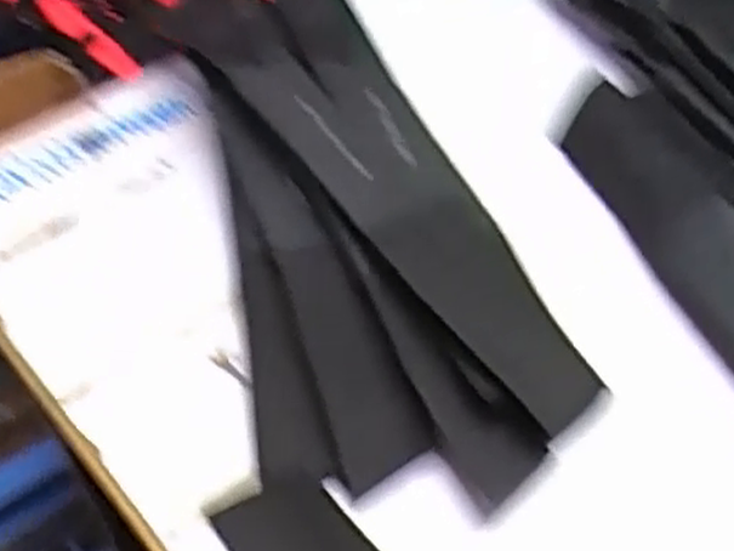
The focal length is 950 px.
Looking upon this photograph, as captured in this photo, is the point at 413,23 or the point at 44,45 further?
the point at 44,45

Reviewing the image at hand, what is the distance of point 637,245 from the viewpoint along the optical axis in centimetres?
41.8

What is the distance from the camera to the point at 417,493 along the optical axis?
0.341 meters

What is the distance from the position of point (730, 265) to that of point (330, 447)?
0.178 m

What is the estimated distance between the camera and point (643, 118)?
0.446 metres

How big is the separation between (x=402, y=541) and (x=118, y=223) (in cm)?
19.4

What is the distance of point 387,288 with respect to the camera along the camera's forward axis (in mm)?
368

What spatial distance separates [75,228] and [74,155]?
4.3cm

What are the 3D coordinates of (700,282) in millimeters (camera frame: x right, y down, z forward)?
(137, 3, 392)

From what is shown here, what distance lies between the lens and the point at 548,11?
56.2cm

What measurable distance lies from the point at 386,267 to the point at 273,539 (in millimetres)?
112

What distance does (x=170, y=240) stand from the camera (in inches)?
16.46

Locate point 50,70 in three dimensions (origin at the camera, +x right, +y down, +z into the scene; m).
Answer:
(-0.327, -0.211, 0.981)

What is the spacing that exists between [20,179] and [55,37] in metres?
0.575

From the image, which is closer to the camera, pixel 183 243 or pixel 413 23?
pixel 183 243

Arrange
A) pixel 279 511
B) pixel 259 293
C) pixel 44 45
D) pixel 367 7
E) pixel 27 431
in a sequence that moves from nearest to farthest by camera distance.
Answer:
pixel 279 511, pixel 259 293, pixel 367 7, pixel 27 431, pixel 44 45

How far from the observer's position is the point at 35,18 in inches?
37.48

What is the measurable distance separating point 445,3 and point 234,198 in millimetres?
263

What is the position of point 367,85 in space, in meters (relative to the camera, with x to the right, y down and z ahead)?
(0.000, -0.091, 0.457)

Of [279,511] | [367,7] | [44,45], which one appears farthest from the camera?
[44,45]

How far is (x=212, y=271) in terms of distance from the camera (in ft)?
1.318

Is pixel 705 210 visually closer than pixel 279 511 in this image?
No

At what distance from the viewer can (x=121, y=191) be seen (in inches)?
17.12
